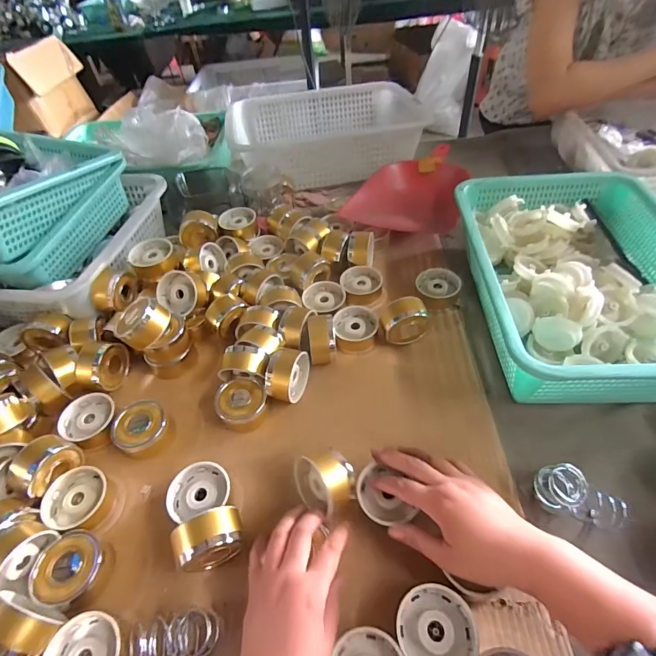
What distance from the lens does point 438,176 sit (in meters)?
0.77

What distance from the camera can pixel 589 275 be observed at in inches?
21.00

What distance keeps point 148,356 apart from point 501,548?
18.10 inches

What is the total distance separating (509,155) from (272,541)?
925 millimetres

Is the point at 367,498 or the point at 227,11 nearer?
the point at 367,498

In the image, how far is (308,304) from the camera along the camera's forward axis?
2.041 ft

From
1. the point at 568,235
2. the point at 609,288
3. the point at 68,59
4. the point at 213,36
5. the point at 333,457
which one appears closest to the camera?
the point at 333,457

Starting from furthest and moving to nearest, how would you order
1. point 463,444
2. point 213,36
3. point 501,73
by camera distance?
point 213,36 → point 501,73 → point 463,444

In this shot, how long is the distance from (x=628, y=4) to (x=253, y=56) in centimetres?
210.2

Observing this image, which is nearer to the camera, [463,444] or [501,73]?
[463,444]

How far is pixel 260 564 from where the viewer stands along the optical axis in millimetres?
367

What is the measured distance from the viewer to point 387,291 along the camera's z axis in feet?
2.10

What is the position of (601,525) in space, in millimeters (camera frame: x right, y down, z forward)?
(276, 199, 399)

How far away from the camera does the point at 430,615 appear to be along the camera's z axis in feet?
1.16

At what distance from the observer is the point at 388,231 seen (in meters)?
0.70

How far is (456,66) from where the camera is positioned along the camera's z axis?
1884mm

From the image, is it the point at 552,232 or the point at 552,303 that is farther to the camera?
the point at 552,232

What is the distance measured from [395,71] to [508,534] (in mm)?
2782

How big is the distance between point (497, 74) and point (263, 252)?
0.86 m

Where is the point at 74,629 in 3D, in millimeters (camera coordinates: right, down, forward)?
(-235, 280, 368)

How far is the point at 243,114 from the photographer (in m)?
0.94

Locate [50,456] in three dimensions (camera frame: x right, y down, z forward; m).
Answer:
(-0.314, 0.146, 0.449)

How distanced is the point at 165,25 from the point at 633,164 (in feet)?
7.81
